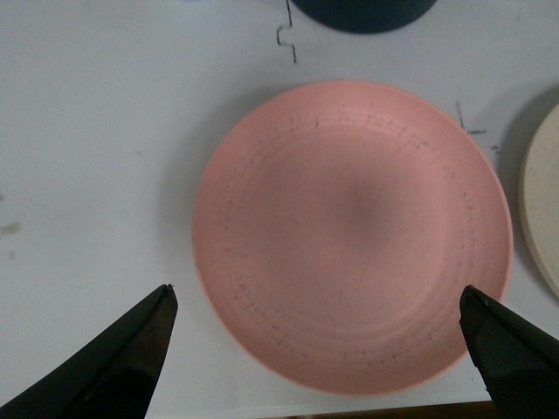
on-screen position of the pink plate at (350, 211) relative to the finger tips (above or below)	above
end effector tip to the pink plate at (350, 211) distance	18.2 cm
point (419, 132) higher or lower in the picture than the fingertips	higher
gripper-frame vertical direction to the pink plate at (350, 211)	down
